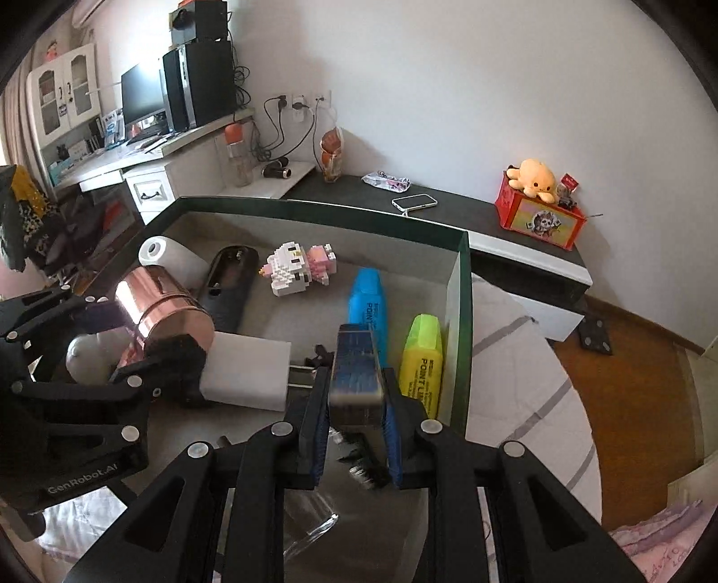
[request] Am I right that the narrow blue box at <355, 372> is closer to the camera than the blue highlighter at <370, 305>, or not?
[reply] Yes
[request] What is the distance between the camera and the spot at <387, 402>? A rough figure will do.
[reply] 9 centimeters
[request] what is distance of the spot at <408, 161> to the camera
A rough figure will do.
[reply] 96 centimeters
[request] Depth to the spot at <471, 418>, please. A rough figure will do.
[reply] 15 centimeters
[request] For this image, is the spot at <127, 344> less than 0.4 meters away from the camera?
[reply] Yes
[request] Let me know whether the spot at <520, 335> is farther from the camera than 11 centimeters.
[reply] Yes
